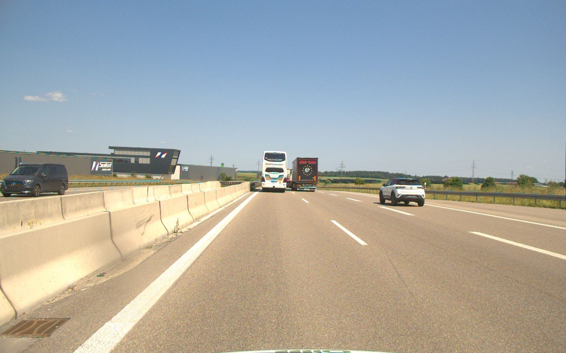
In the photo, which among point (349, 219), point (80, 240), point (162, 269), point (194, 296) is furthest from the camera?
point (349, 219)

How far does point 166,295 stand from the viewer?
605cm

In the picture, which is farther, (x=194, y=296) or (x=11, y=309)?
(x=194, y=296)

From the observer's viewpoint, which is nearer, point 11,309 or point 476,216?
point 11,309

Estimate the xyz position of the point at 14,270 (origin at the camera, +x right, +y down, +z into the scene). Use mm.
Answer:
(-2994, 1015, 5214)

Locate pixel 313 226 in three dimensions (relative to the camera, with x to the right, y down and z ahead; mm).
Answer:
(818, 1556, 14826)

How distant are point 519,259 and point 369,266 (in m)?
3.09

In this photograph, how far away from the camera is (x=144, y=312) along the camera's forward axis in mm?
5274

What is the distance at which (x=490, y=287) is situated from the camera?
6.69 meters

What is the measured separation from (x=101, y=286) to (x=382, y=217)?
43.7ft

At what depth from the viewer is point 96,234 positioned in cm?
757

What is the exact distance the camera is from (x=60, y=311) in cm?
537

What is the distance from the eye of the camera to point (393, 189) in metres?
27.1

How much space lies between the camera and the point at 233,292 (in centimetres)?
625

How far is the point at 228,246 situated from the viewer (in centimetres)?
1016

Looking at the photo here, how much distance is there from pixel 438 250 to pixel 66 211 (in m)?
9.23

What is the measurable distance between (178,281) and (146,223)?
3.89m

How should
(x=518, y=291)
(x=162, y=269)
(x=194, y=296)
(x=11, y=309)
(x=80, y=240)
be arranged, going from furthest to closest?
(x=162, y=269) → (x=80, y=240) → (x=518, y=291) → (x=194, y=296) → (x=11, y=309)

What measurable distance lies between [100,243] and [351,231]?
750cm

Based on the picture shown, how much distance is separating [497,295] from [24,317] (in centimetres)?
567

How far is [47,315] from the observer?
5155mm

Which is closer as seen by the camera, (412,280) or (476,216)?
(412,280)

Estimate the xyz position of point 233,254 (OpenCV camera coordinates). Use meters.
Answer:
(-1.05, 1.50, 9.24)
